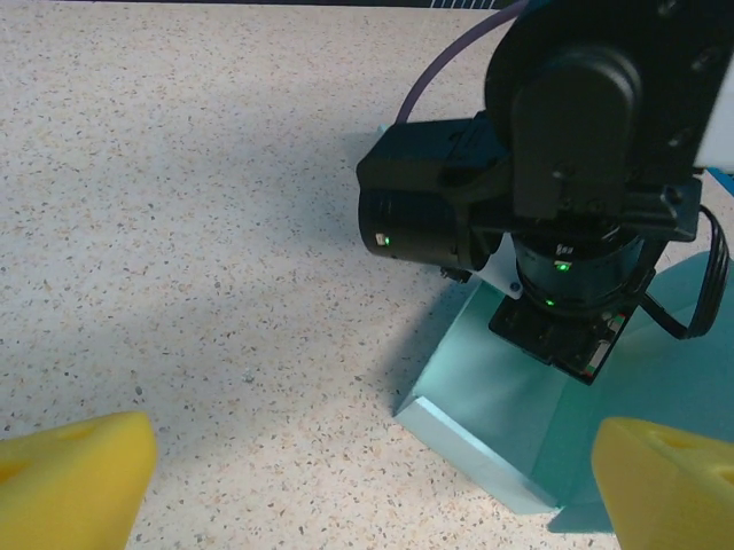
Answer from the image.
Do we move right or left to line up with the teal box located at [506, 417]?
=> right
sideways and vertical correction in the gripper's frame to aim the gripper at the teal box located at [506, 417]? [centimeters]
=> right by 9.5, down by 16.2
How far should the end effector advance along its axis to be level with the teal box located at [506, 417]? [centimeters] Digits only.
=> 17.0
